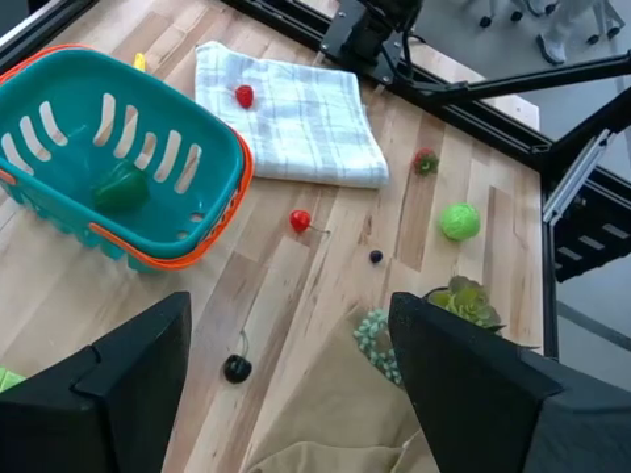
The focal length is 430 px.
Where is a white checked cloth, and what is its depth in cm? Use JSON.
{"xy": [303, 126], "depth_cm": 56.1}
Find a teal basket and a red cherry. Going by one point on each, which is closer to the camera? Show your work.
Teal basket: at (80, 116), depth: about 44.8 cm
Red cherry: at (245, 93), depth: about 54.5 cm
Depths: 44.8 < 54.5
Closer to the camera: teal basket
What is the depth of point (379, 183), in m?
0.561
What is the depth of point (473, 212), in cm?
56.4
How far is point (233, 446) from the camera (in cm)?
37.6
